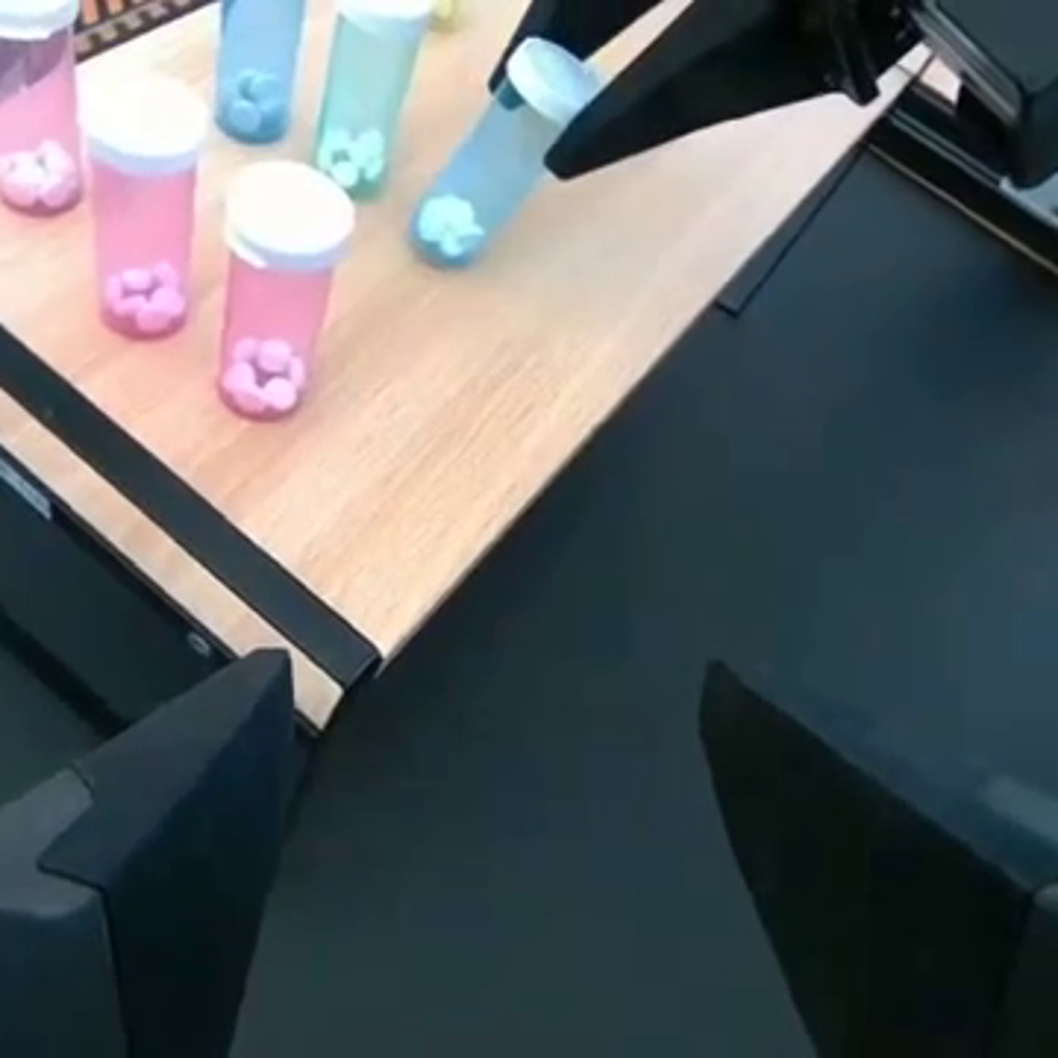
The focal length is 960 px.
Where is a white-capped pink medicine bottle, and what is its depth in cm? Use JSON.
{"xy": [292, 207], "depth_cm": 19.4}
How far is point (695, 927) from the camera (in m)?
0.346
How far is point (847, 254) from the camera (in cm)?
58.4
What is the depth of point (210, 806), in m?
0.077
